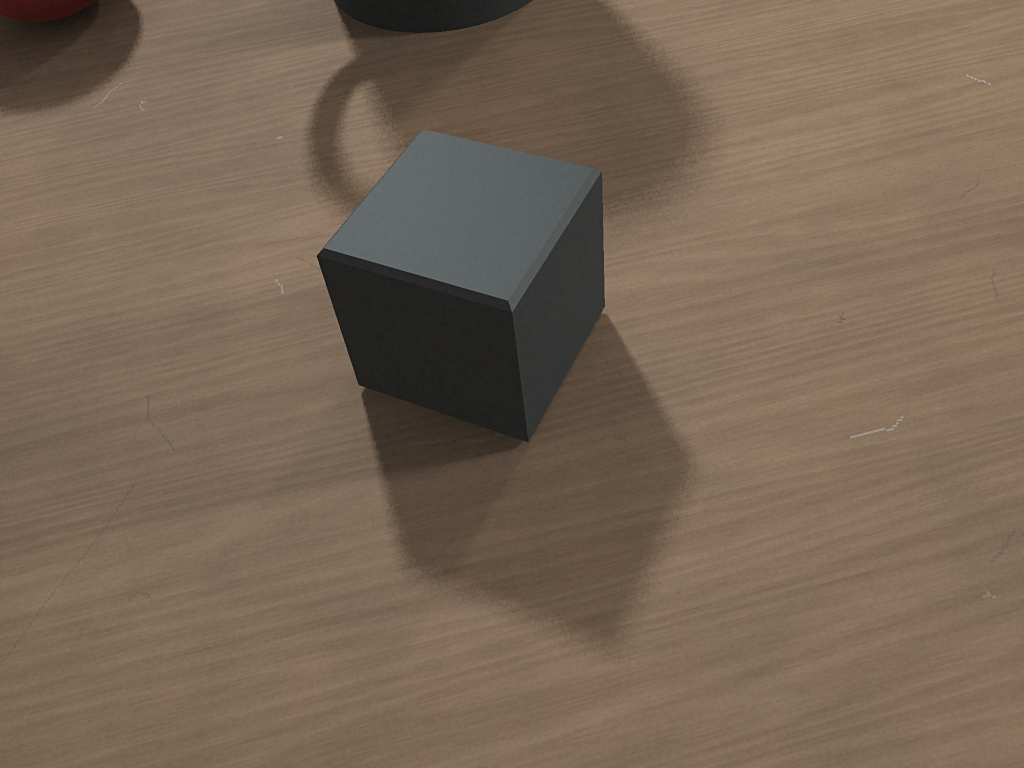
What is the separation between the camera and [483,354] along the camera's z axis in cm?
21.7

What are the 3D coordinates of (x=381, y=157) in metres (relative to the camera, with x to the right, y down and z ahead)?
(-0.041, -0.072, 0.313)

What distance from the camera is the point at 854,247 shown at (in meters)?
0.270

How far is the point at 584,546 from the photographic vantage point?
218mm

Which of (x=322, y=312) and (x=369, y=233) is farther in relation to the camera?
(x=322, y=312)

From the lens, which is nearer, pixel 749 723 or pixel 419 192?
pixel 749 723

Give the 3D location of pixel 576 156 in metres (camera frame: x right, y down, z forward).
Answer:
(0.020, -0.070, 0.305)

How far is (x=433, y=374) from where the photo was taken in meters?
0.232

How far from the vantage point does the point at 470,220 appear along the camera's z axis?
0.218 m

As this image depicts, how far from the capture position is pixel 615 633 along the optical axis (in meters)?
0.204

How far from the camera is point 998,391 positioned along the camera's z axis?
0.771 feet

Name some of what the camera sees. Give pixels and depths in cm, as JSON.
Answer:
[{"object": "block", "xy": [470, 279], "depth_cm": 20.6}]

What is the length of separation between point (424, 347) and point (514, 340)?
0.088 ft

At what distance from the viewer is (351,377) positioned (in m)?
0.256

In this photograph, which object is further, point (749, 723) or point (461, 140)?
point (461, 140)

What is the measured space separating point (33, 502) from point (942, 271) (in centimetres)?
23.8

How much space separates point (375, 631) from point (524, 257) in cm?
8.5
